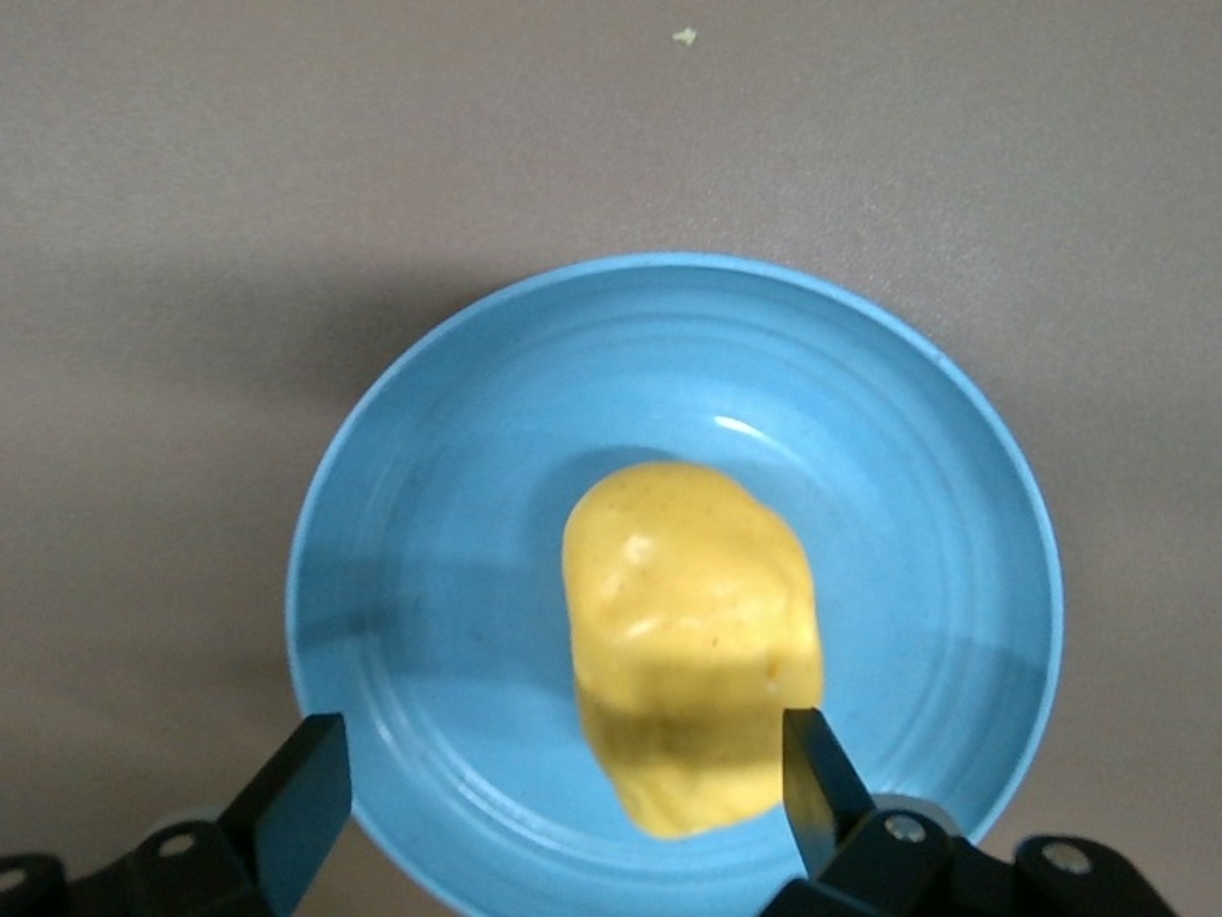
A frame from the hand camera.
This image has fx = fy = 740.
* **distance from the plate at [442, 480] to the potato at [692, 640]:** 0.080 m
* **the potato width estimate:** 0.056 m
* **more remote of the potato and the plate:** The plate
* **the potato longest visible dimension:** 0.084 m
